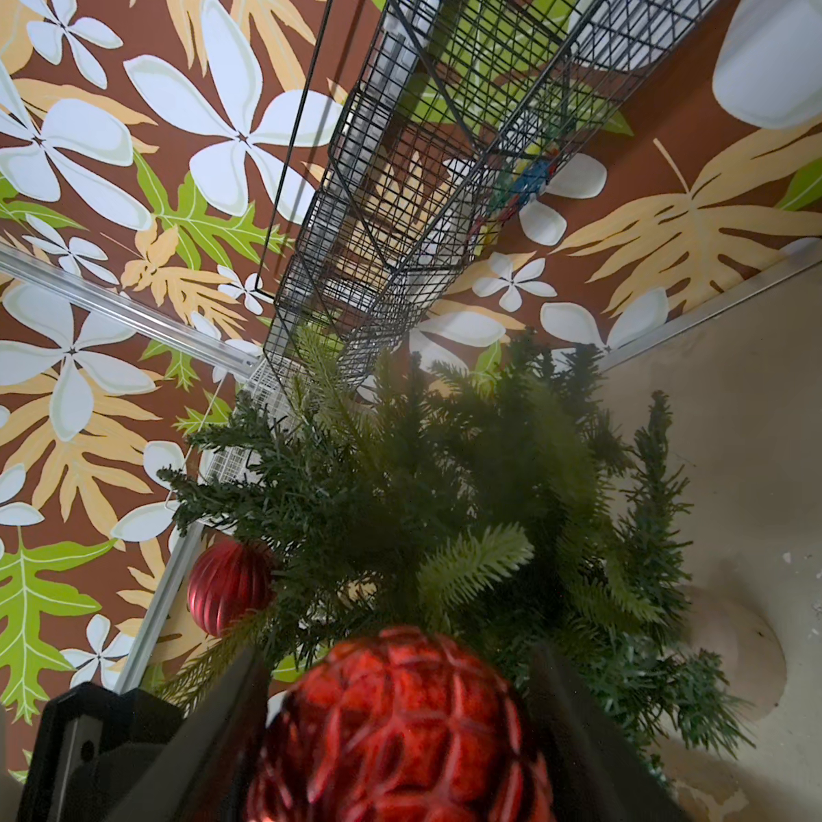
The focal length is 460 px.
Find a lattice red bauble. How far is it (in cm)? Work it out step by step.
Location: (397, 734)
Edge pixels: (271, 724), (525, 724)
Span in pixels = 525 - 271 = 254 px
Physical span ~ 4.0 cm
Depth = focal length * physical span / span in pixels = 460 * 4.0 / 254 = 7.2 cm
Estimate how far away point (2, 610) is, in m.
0.66
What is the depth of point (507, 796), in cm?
6.9
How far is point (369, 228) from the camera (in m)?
0.53
